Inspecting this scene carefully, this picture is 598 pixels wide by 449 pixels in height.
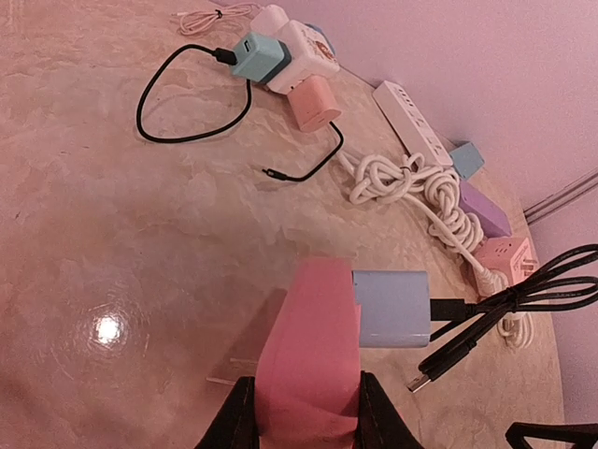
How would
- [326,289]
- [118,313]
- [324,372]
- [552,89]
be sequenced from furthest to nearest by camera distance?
[552,89] → [118,313] → [326,289] → [324,372]

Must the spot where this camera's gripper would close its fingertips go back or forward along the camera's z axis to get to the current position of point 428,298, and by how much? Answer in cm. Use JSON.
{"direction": "forward", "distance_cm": 6.7}

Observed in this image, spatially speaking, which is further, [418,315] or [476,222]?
[476,222]

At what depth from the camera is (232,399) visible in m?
0.077

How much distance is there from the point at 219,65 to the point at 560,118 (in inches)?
23.99

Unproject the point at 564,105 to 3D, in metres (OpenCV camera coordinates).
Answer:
(0.493, -0.223, 0.447)

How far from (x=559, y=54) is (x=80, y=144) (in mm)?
645

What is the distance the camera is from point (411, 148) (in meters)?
0.432

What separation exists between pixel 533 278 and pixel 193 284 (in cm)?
21.4

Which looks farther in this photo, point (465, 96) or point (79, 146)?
point (465, 96)

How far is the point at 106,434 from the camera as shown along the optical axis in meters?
0.135

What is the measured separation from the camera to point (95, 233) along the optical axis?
0.606 ft

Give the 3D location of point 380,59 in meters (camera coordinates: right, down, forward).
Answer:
(0.122, -0.249, 0.446)

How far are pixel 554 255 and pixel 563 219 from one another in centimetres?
9.6

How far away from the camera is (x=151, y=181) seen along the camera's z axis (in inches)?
8.76

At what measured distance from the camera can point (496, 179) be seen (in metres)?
0.646

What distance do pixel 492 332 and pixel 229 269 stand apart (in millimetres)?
361

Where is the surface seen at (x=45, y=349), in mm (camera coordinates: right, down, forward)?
(-143, 70, 138)

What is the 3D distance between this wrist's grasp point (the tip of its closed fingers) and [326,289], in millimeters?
61

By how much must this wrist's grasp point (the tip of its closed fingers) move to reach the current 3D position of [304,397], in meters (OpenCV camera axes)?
(0.000, -0.004, -0.012)

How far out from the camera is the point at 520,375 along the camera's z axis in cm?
37.9

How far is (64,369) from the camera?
13.9 cm

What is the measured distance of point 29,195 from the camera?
166 mm

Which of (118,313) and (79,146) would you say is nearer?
(118,313)

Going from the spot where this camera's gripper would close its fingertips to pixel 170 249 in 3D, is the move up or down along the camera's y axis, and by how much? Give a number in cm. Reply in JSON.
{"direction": "up", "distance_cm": 3.5}

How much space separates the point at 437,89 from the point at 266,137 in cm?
33.8

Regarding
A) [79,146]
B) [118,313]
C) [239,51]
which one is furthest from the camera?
[239,51]
